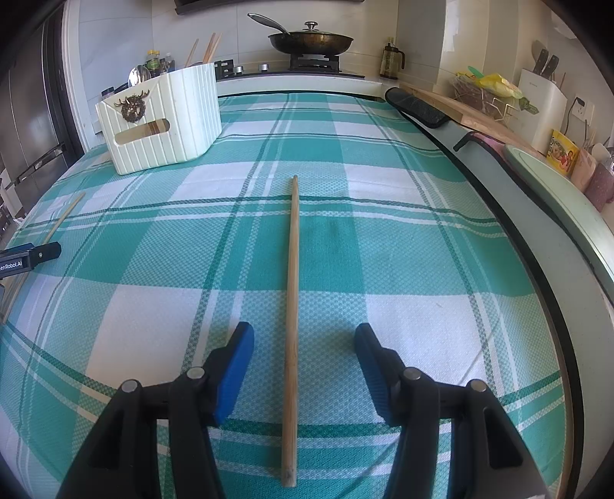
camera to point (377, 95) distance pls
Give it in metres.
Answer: approximately 0.533 m
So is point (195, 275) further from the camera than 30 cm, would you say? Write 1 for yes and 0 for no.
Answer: 0
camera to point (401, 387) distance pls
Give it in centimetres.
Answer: approximately 6.8 cm
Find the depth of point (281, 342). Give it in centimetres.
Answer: approximately 12.0 cm
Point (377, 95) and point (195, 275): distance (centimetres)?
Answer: approximately 69.9 cm
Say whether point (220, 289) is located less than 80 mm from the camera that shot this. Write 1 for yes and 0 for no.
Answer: 0
